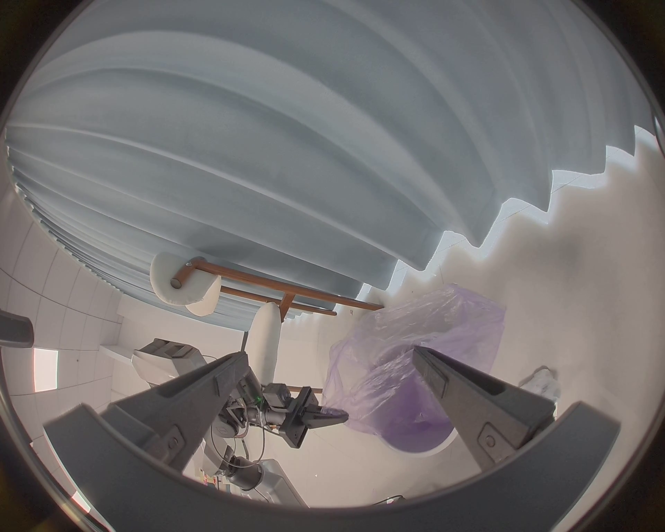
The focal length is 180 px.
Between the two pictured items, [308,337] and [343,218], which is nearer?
[343,218]

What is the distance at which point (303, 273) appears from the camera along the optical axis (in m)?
0.709

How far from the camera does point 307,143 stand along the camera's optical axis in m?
0.297

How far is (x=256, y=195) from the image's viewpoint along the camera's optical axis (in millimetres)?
423

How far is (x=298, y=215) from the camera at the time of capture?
1.578ft

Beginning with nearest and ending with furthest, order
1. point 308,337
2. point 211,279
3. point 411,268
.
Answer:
point 211,279 → point 411,268 → point 308,337

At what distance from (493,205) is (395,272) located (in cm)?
42.3

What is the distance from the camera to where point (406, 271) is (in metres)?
0.651

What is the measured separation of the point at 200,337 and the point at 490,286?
4.256 m

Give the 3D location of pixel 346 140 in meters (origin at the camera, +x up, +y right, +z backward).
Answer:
(0.234, 0.028, -0.292)

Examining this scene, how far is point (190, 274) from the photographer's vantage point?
0.378m

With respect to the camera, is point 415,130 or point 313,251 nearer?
point 415,130

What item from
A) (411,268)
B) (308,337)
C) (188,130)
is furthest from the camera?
(308,337)

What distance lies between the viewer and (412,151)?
254mm

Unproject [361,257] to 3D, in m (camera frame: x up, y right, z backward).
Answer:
(0.030, 0.099, -0.603)

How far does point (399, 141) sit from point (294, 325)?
4.744ft

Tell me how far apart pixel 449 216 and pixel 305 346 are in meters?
1.144

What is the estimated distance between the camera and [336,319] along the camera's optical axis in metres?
0.971

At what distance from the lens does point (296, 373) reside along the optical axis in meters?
1.159

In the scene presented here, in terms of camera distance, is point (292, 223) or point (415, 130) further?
point (292, 223)

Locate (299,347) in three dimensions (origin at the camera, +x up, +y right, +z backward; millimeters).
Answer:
(-600, -239, -1244)

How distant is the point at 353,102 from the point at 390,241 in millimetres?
341

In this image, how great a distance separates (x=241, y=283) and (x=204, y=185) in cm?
47.5
